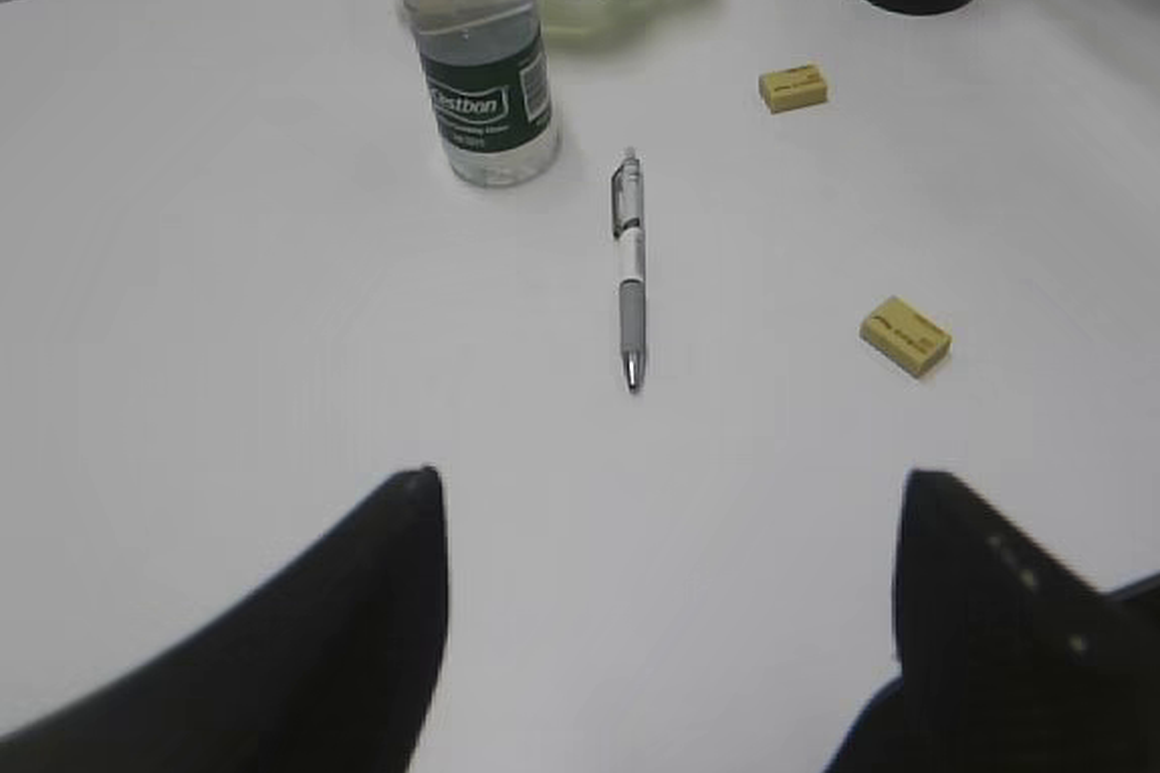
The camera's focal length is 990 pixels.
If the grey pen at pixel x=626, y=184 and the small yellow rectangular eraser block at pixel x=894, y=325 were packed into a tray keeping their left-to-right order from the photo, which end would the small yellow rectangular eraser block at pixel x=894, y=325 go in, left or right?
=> Right.
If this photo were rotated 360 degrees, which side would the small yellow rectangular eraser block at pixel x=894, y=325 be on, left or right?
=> Right.
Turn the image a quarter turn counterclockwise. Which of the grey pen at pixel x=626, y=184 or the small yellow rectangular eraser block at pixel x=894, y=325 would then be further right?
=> The small yellow rectangular eraser block.
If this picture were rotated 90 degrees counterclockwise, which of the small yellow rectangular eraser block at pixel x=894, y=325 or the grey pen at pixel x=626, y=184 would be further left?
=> The grey pen.
